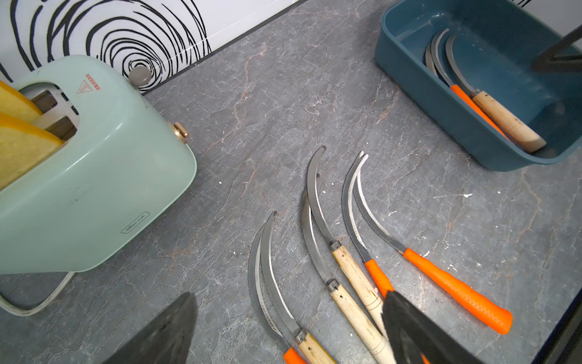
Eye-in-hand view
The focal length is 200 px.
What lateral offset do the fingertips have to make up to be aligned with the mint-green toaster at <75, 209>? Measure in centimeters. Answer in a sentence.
The lateral shift required before the jaws line up with the mint-green toaster at <75, 209> is 21.5 cm left.

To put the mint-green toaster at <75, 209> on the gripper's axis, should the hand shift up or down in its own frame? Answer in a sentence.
In the end effector's frame, the vertical direction toward the mint-green toaster at <75, 209> is down.

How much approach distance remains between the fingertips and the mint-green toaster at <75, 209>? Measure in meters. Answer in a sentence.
For the fingertips to be even with the mint-green toaster at <75, 209>, the arm must advance 0.110 m.

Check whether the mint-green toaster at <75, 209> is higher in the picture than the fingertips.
Yes.

